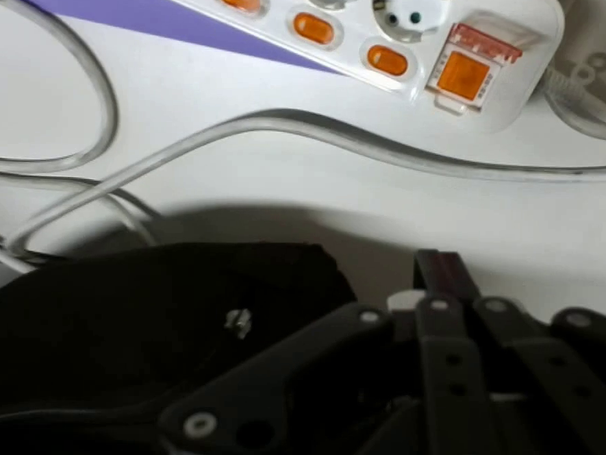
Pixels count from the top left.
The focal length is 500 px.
Prompt: Do you think pixel (200, 83) or the main switch near (463, 75) is closer to the camera?
Response: main switch near (463, 75)

Prompt: camera distance: pixel (106, 399) less than pixel (507, 424)?
Response: No

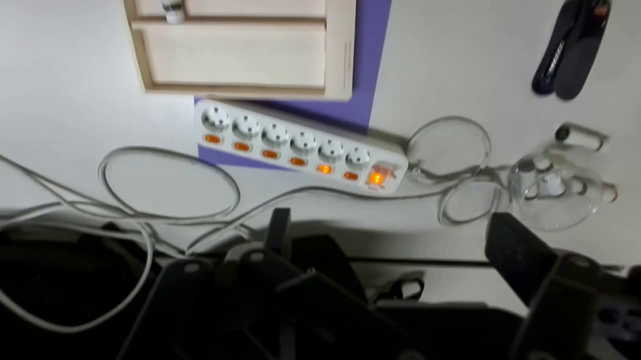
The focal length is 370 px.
Prompt: Do you think pixel (151, 270) or pixel (288, 51) is closer to the camera?
Response: pixel (288, 51)

Prompt: camera distance: pixel (439, 16) less than pixel (393, 196)?
Response: Yes

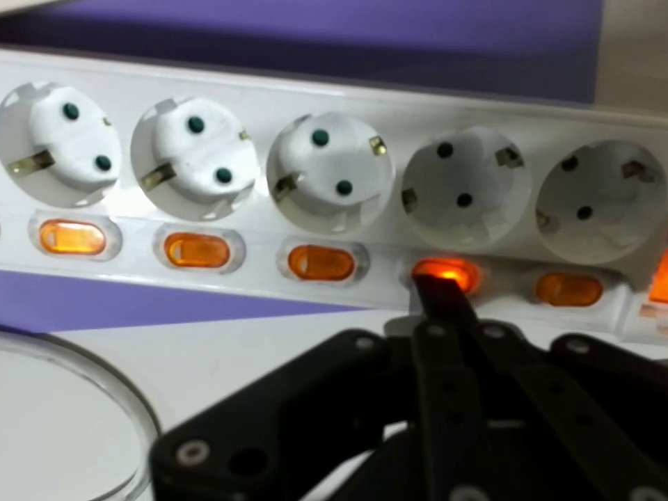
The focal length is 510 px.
Prompt: Do you think the white power strip near (259, 227) or pixel (531, 377) is closer to the camera?
Response: pixel (531, 377)

